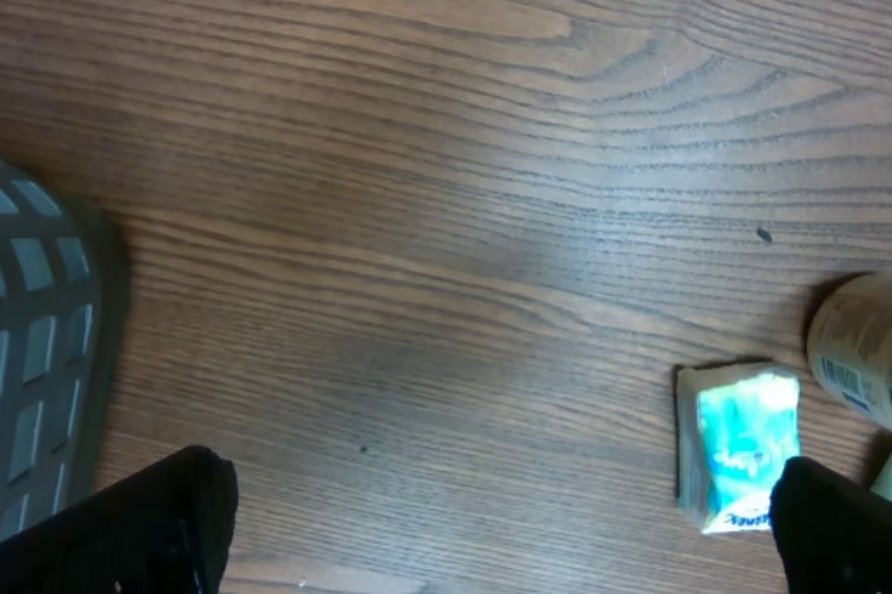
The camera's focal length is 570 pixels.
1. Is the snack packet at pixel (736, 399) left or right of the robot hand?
Horizontally, the snack packet at pixel (736, 399) is offset from the gripper to the right.
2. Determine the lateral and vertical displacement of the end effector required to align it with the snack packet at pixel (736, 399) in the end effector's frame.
The sideways and vertical offset from the gripper's axis to the snack packet at pixel (736, 399) is 0.105 meters to the right and 0.084 meters down.
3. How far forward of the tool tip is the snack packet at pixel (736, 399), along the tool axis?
Only counting the approach direction, the snack packet at pixel (736, 399) is forward of the fingertip plane by 0.130 meters.
